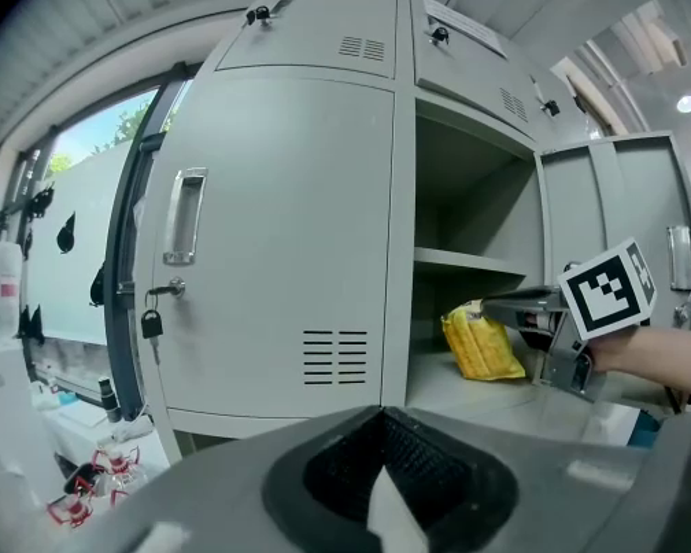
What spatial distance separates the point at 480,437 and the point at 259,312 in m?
0.202

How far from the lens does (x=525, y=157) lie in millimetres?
271

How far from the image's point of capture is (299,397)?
0.649 ft

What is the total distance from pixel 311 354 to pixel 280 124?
0.852ft

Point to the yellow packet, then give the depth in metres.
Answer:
(483, 342), 0.247 metres

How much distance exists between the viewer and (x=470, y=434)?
0.183 ft

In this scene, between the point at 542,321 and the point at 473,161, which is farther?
the point at 473,161

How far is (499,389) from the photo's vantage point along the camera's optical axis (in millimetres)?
239

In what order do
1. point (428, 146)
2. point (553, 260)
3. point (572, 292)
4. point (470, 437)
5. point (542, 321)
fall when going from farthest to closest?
point (428, 146) → point (553, 260) → point (542, 321) → point (572, 292) → point (470, 437)

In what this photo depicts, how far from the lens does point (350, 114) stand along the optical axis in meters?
0.225

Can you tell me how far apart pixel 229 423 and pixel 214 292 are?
0.475 feet

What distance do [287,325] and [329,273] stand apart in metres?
0.067

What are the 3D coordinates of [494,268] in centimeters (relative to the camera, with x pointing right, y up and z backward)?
(24.3, 2.0, -28.9)

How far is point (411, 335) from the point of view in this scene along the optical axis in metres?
0.620

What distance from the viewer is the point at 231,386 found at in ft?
0.630

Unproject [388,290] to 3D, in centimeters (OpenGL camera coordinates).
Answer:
(4.6, -1.4, -21.5)

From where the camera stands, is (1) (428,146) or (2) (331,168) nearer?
(2) (331,168)

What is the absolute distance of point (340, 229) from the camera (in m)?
0.214
